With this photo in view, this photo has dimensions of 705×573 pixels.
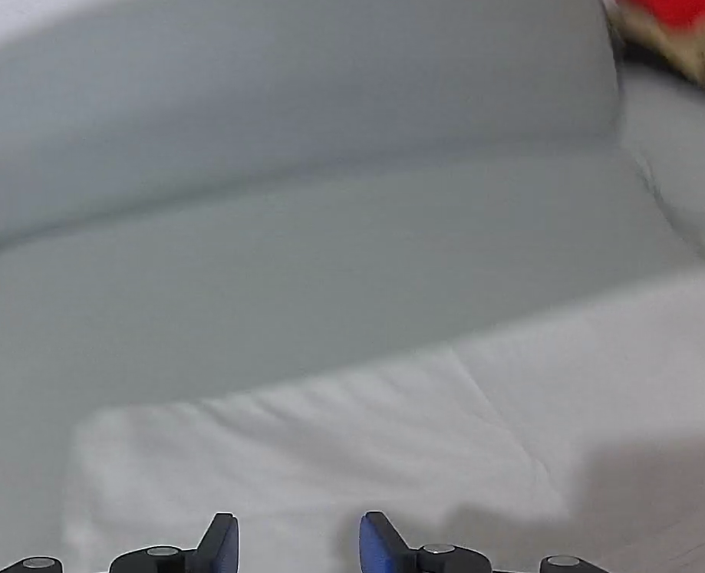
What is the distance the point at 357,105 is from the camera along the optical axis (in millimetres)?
569

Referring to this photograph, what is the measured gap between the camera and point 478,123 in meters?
0.574

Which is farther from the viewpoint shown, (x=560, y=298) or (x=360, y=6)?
(x=360, y=6)

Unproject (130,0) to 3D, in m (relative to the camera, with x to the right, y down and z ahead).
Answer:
(-0.231, -0.324, 0.538)

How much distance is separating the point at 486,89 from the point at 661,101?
194 millimetres

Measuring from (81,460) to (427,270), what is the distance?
0.811ft

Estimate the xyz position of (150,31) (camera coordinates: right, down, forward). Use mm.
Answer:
(-207, -282, 546)

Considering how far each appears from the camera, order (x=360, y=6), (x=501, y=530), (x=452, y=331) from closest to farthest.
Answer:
(x=501, y=530) < (x=452, y=331) < (x=360, y=6)

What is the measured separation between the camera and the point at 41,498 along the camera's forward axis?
0.255 metres

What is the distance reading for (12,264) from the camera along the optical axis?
516 mm

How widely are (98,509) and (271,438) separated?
0.309ft

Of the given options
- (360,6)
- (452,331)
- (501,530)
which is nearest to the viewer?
(501,530)

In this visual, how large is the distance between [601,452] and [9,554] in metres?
0.289

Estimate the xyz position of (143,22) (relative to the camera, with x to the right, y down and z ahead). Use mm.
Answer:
(-215, -294, 543)

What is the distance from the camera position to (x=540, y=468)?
22.9 cm

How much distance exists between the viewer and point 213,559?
0.095 m

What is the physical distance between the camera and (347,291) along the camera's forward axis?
14.73 inches

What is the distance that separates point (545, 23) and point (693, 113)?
179mm

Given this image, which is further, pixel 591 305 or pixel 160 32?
pixel 160 32

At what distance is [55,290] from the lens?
0.448 meters

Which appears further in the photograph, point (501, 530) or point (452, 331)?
point (452, 331)

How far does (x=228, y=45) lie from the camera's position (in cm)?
55.1

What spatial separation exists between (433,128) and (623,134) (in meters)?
0.210
